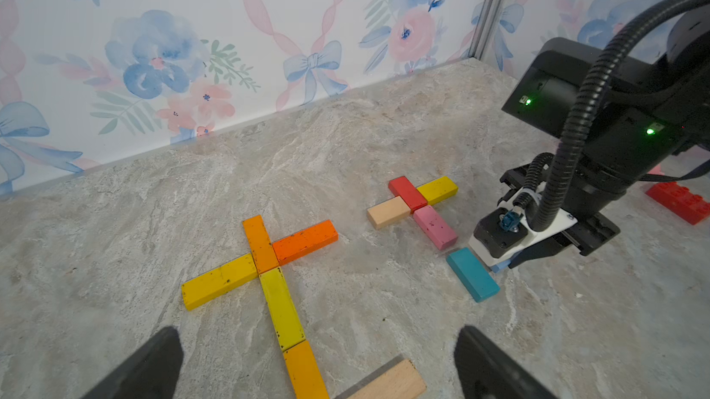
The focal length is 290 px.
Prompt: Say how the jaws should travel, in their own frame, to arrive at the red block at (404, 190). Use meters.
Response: 0.133 m right; 0.139 m down; 0.331 m forward

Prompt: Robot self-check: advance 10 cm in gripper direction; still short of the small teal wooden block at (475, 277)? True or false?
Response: true

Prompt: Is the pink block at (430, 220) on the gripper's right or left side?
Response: right

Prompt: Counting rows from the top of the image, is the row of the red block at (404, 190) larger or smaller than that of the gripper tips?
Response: smaller

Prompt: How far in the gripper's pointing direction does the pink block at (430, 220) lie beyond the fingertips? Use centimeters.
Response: 27.8 cm

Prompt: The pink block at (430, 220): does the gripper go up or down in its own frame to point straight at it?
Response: down

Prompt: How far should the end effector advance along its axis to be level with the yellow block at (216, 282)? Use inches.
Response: 7.8 in

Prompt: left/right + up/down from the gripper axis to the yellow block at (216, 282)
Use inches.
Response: 5.1 in left; 7.4 in down

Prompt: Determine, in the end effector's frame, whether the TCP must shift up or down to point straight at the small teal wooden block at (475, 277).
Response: down

